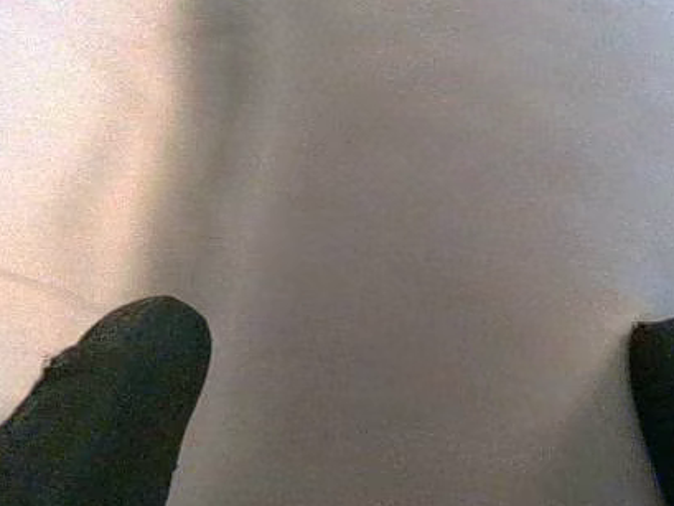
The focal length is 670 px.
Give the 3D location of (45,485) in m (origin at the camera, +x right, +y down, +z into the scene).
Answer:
(-0.026, 0.021, 0.061)

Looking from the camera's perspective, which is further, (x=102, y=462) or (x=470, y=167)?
(x=470, y=167)

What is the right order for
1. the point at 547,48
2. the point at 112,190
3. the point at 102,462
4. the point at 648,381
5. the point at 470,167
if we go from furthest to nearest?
the point at 112,190
the point at 547,48
the point at 470,167
the point at 648,381
the point at 102,462

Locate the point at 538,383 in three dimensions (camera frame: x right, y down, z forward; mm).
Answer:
(30, 19, 98)

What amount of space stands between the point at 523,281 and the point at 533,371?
1.6 cm

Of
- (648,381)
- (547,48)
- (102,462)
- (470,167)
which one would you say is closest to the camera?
(102,462)

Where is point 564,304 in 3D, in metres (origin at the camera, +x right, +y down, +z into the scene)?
(0.036, 0.008, 0.104)

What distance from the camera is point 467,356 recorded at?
10.1 centimetres

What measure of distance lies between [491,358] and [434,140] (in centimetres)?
4.7

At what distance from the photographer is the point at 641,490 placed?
0.09 m

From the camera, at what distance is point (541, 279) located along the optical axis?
107 millimetres

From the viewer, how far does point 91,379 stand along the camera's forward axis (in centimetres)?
7.5

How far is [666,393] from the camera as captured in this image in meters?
0.09

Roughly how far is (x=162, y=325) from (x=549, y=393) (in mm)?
55

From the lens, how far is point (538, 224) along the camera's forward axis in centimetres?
11.3

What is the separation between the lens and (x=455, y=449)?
92 millimetres

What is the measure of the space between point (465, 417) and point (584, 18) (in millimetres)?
107

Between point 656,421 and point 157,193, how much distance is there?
160 mm

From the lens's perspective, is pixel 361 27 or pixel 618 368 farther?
pixel 361 27

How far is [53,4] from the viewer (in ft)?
0.75

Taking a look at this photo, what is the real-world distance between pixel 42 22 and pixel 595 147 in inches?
7.12

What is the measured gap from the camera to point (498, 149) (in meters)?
0.12
